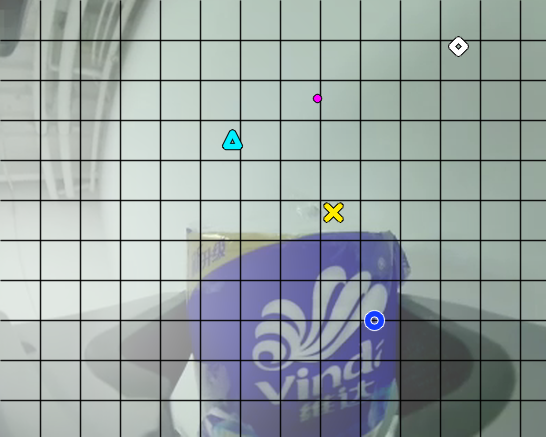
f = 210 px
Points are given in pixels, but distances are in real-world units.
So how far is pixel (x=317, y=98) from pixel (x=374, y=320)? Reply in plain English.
The segment joining pixel (x=317, y=98) and pixel (x=374, y=320) has a length of 0.171 m.
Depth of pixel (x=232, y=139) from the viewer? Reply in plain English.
The estimated depth of pixel (x=232, y=139) from the camera is 0.249 m.
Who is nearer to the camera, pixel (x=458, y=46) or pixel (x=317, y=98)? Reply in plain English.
Comparing pixel (x=458, y=46) and pixel (x=317, y=98), the smaller distance from the camera belongs to pixel (x=458, y=46).
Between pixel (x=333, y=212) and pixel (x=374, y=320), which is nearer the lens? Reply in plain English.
Of the two, pixel (x=374, y=320) and pixel (x=333, y=212), the one nearest the camera is pixel (x=374, y=320).
